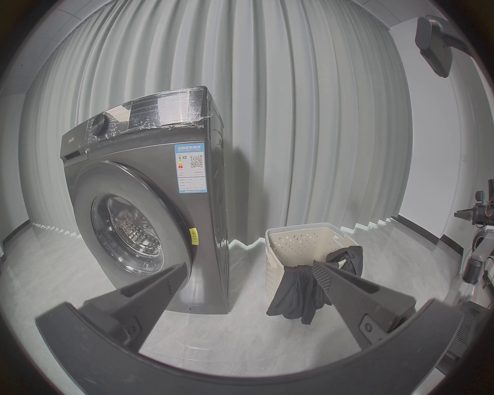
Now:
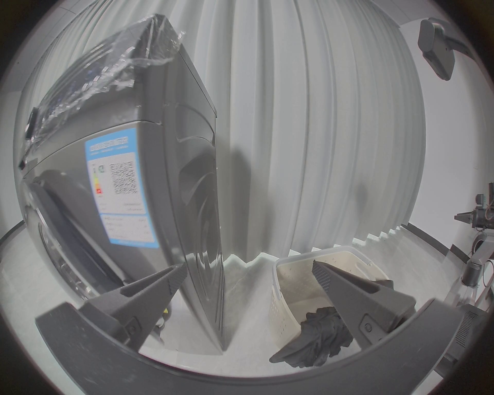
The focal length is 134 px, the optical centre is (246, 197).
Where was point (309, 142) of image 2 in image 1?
[296, 144]
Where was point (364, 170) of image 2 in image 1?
[346, 166]
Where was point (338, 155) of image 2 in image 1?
[322, 153]
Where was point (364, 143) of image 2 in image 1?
[345, 143]
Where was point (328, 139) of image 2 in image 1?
[311, 140]
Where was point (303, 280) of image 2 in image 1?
[291, 251]
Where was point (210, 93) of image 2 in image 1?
[217, 107]
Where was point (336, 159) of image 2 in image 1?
[320, 157]
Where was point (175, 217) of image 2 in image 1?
[212, 181]
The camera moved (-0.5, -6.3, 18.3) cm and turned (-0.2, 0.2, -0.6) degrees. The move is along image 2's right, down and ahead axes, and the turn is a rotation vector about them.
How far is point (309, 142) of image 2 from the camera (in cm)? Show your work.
Match in image 1: (296, 144)
Lens distortion: too large to triangulate
Depth ≈ 66.8 cm
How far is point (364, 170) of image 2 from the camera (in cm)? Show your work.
Match in image 1: (346, 166)
Lens distortion: too large to triangulate
Depth ≈ 71.6 cm
